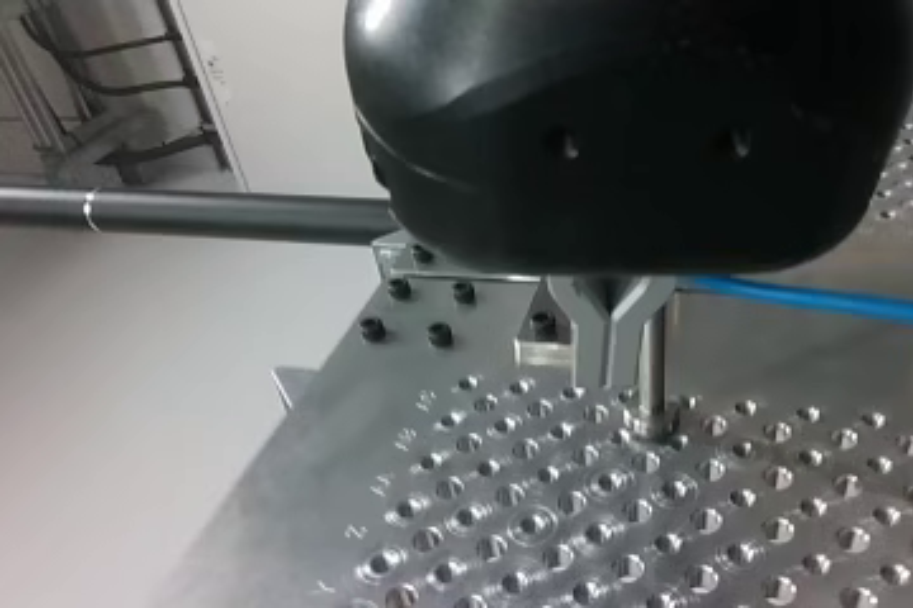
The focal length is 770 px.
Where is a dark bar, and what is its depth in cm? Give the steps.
Location: (325, 221)
Edges: (198, 233), (199, 192)
Apparent span = √((199 − 198)² + (233 − 192)²) = 41 px
True span ≈ 2.6 cm
Distance from the camera = focal length × true span ÷ apparent span = 770 × 2.6 ÷ 41 = 48.8 cm
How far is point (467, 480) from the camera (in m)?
0.249
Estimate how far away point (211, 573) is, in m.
0.227
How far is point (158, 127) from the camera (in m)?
2.103
